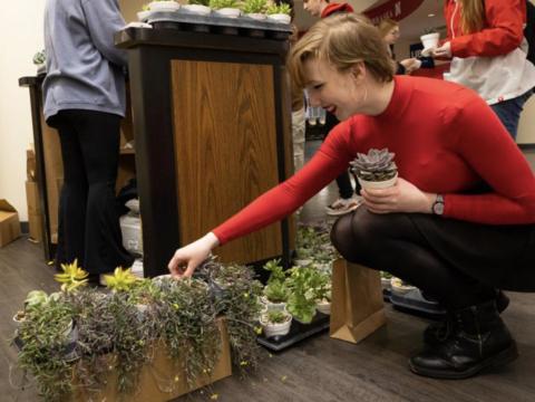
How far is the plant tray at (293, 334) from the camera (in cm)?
152.7
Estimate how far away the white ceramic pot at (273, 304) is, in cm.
160.5
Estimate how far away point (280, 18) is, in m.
1.964
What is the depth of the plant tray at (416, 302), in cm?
167.9
